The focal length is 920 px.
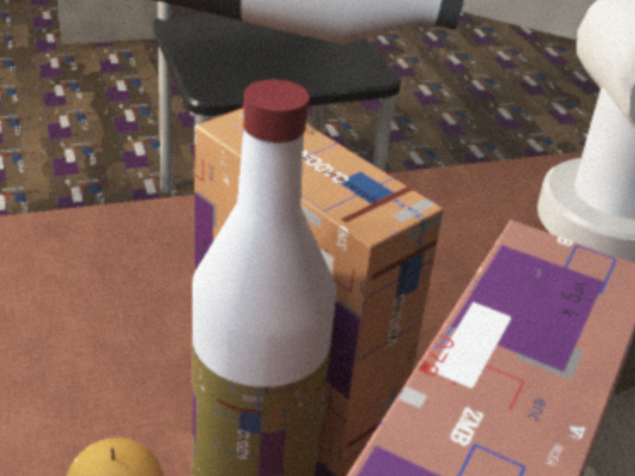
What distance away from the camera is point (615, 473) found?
0.650 m

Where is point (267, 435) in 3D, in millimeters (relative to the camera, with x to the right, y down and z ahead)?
(-28, 107, 508)

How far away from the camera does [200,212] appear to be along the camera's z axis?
606 millimetres

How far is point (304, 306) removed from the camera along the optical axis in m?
0.467

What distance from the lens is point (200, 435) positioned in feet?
1.742

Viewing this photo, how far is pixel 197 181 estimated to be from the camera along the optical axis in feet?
1.951

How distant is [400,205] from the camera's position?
519 mm

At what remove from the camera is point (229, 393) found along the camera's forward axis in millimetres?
492

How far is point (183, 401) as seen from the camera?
670mm

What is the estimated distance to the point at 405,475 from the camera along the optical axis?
23.9 cm
